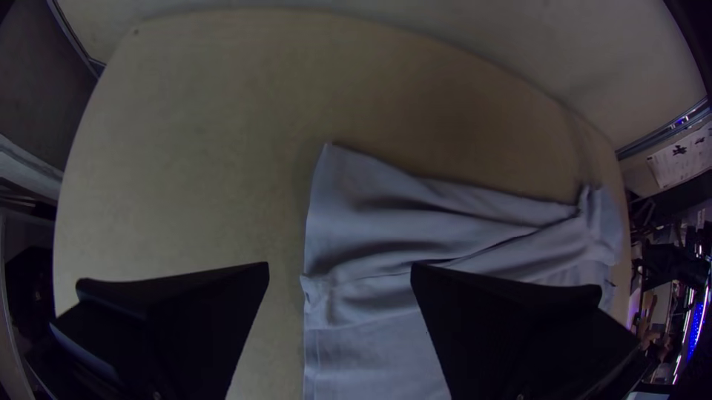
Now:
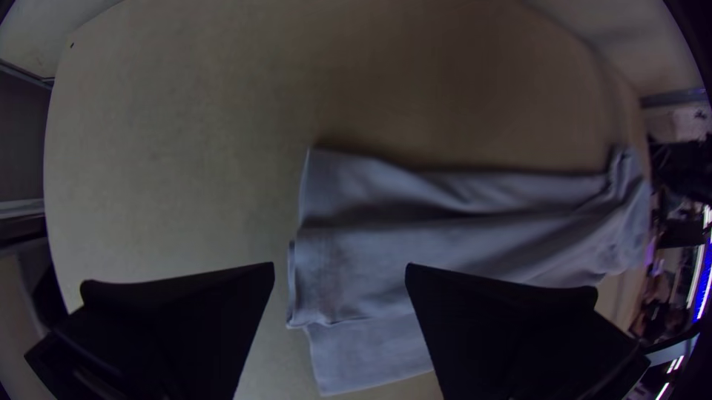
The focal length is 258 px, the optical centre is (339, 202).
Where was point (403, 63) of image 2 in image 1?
[401, 98]
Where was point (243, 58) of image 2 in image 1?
[284, 74]
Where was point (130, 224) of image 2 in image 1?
[155, 177]
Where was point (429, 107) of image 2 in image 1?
[419, 131]
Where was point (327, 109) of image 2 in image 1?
[342, 120]
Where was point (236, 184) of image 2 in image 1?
[263, 160]
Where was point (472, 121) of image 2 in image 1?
[453, 146]
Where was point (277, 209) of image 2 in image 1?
[293, 184]
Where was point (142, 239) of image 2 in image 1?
[163, 192]
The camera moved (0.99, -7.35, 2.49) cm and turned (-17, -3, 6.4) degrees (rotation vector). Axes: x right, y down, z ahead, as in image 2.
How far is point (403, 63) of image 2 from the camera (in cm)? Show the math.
In image 1: (401, 98)
Lens distortion: too large to triangulate
Estimated depth ~ 17.5 cm
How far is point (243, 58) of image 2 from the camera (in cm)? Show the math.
In image 1: (284, 74)
Lens distortion: too large to triangulate
Estimated depth ~ 15.6 cm
